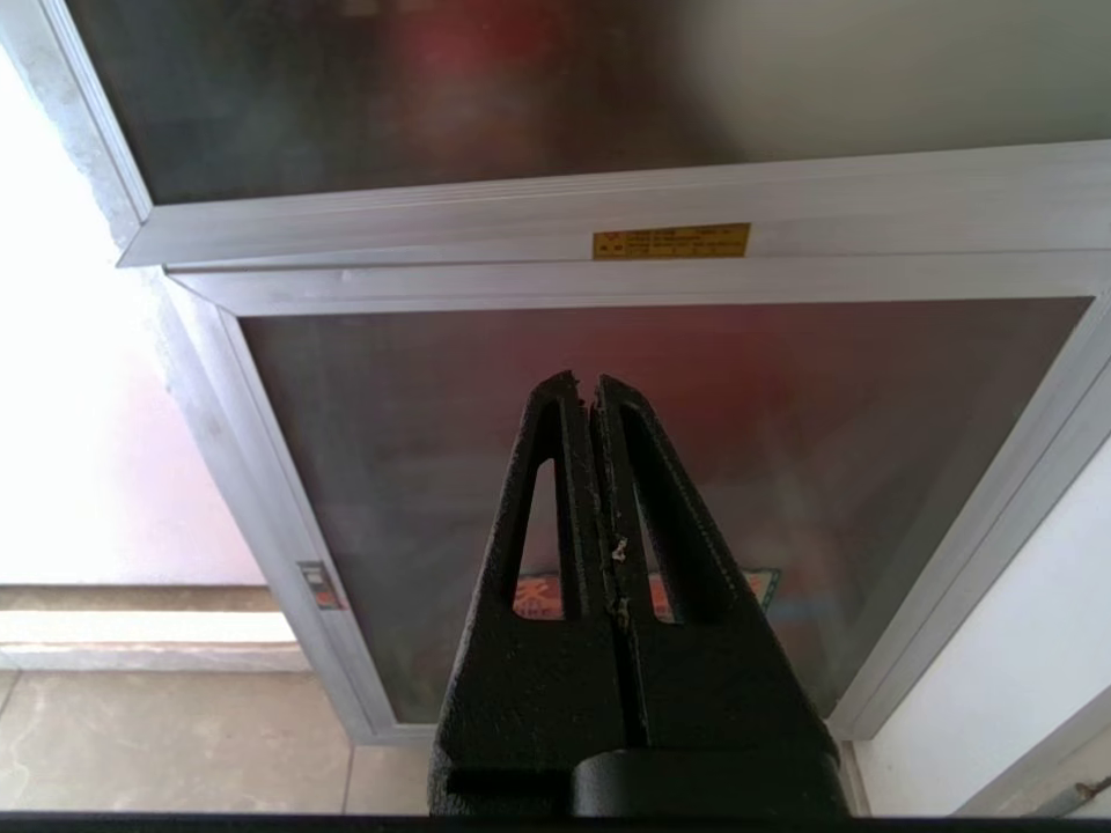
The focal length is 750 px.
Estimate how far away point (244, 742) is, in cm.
118.6
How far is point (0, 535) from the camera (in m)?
1.072
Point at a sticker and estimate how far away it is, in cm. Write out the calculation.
Pixel: (686, 241)
Edges: (594, 243), (746, 240)
Apparent span = √((746 - 594)² + (243 - 240)²) = 152 px
Physical span ≈ 8.8 cm
Distance from the camera = focal length × physical span / apparent span = 750 × 8.8 / 152 = 43.4 cm
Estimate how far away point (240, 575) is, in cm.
113.1
